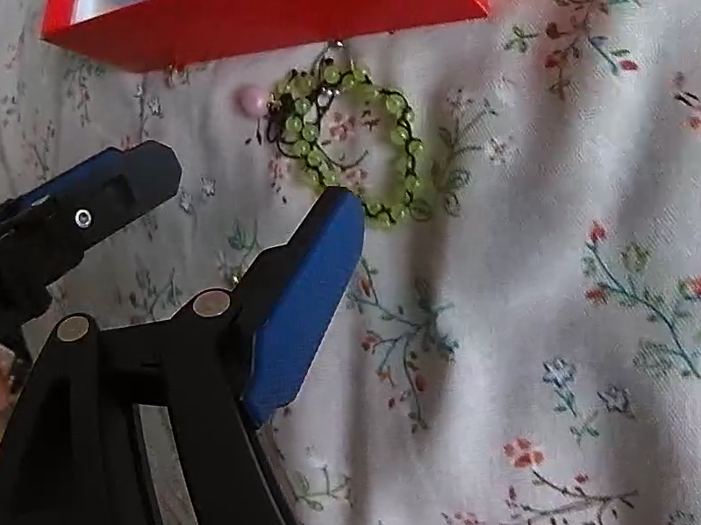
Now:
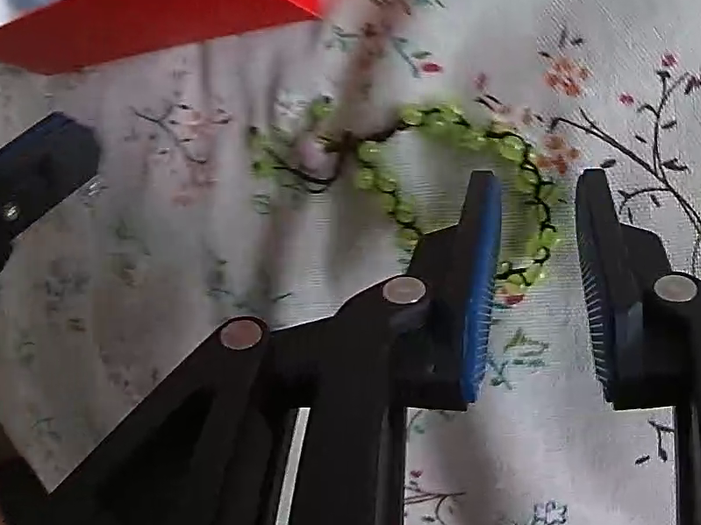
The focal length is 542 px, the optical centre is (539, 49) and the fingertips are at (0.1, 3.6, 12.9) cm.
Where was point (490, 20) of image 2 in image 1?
[686, 20]
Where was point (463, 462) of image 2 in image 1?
[639, 460]
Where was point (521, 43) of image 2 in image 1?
out of view
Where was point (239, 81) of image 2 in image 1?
[393, 80]
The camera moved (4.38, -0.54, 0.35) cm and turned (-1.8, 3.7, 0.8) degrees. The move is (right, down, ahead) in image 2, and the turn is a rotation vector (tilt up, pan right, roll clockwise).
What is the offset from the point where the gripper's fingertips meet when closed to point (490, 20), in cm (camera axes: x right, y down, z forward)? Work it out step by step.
Match in image 1: (686, 20)
Lens distortion: small
Without the rotation = (686, 20) rotated by (1.8, -3.7, -0.8) degrees = (649, 2)
Parallax in x = 649 - 490 = 159 px
Pixels from centre = 649 - 539 = 110 px
Depth = (focal length * move right - pixels from centre * move ahead) / parallax = (542 * 4.38 - 110 * 0.35) / 159 = (2373.96 - 38.5) / 159 = 2335.46 / 159 = 14.7 cm
Right of the camera = (x - centre x) * depth / focal length = (490 - 539) * 14.7 / 542 = -1.3 cm
Down from the camera = (y - centre y) * depth / focal length = (20 - 49) * 14.7 / 542 = -0.8 cm
Offset = (right, down, depth) - fingertips = (-1.3, -0.8, 14.7) - (0.1, 3.6, 12.9) = (-1.4, -4.4, 1.8) cm
Would closing now pinch that exact spot? no
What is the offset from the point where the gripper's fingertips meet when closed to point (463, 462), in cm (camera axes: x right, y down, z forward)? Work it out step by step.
Match in image 1: (639, 460)
Lens distortion: too large to triangulate
Depth: about 12.0 cm
Right of the camera: about -2.2 cm
Down from the camera: about 11.7 cm
Offset = (right, down, depth) - fingertips = (-2.2, 11.7, 12.0) - (0.1, 3.6, 12.9) = (-2.3, 8.1, -0.9) cm
Would closing now pinch that exact spot? no
